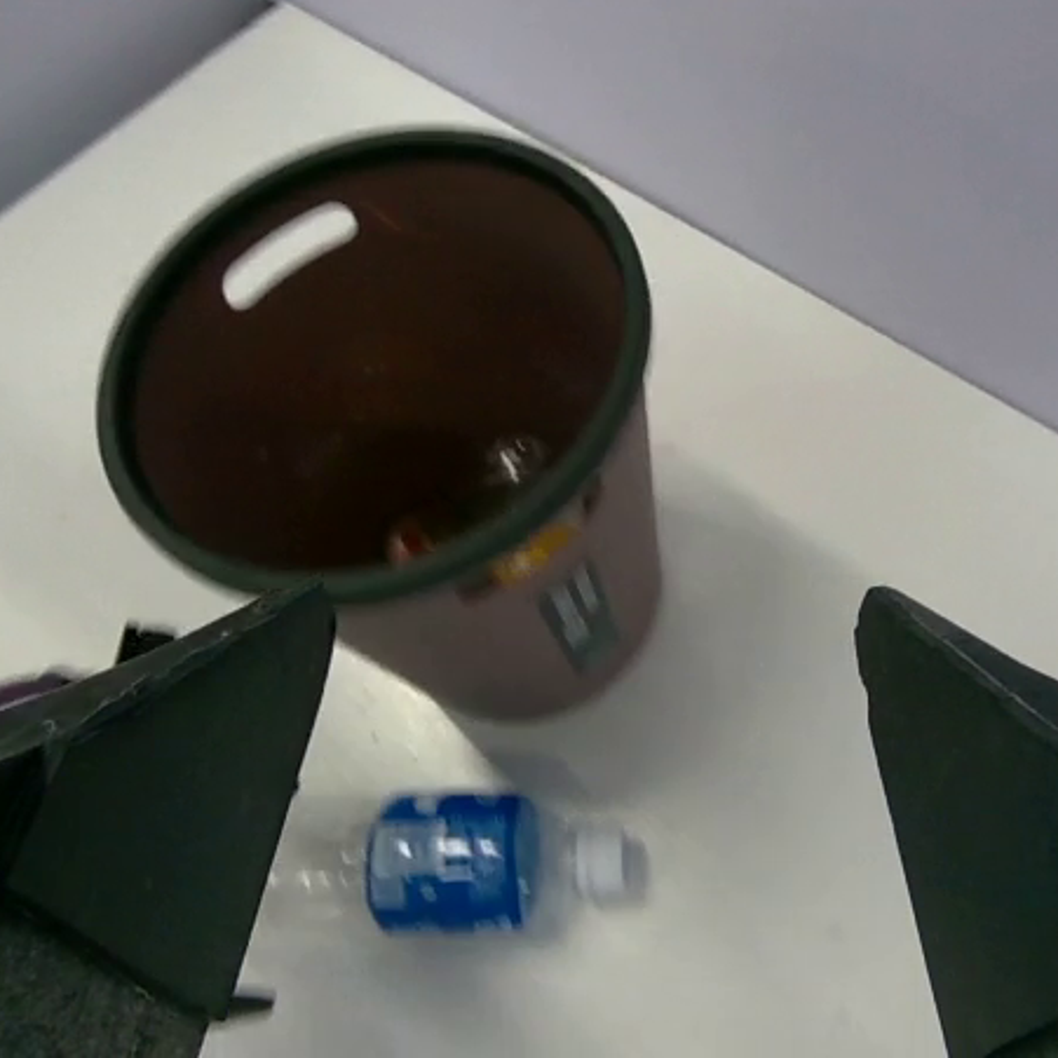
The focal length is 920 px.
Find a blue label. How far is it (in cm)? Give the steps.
Pixel: (451, 859)
Edges: (367, 862), (536, 862)
Size in pixels = 536 − 367 = 169 px
Actual size ≈ 7.6 cm
Depth = focal length × actual size ÷ size in pixels = 920 × 7.6 ÷ 169 = 41.4 cm
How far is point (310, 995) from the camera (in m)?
0.45
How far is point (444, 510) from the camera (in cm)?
50.8
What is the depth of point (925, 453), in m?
0.53
